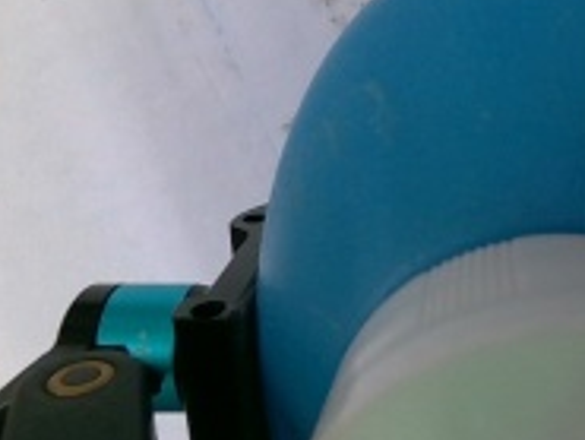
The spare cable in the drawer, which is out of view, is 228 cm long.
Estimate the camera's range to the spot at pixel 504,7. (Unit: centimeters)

8.6

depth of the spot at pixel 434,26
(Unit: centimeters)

8.8

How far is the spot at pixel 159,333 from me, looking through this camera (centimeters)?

10.7

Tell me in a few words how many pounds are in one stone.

14 pounds

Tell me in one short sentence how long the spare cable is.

The spare cable is 228 cm long.

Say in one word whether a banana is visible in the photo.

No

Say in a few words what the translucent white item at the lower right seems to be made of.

Translucent plastic

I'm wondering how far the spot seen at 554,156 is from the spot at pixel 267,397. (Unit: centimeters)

5.4

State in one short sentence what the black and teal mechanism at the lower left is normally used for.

It looks like part of a robot gripper, which is normally used for gripping and moving objects.

